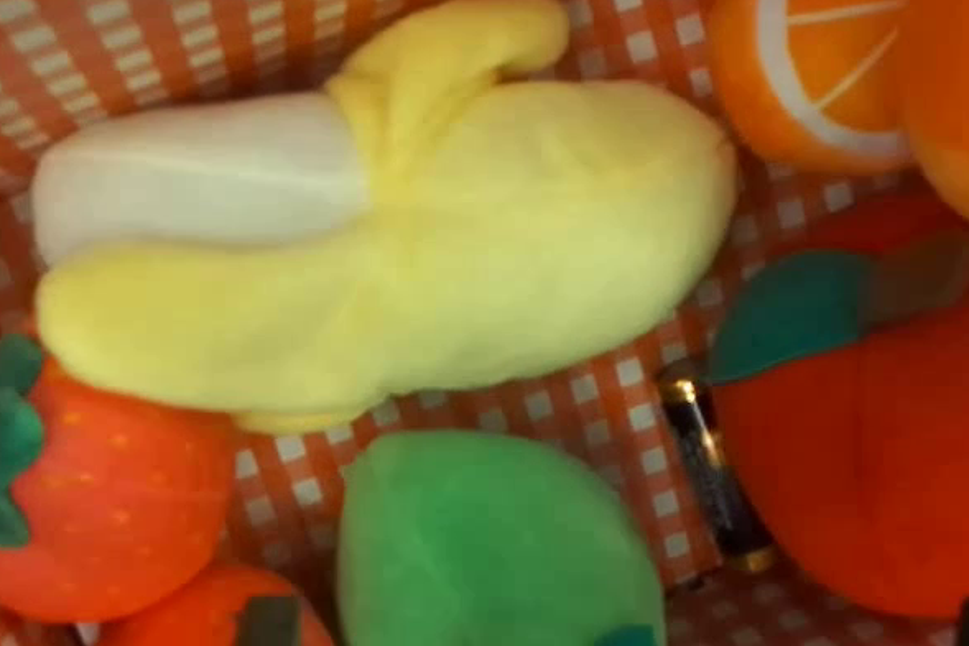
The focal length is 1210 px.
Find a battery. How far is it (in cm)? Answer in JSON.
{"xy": [686, 398], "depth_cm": 24.8}
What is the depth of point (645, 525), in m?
0.26
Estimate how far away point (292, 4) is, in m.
0.18
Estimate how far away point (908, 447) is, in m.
0.19
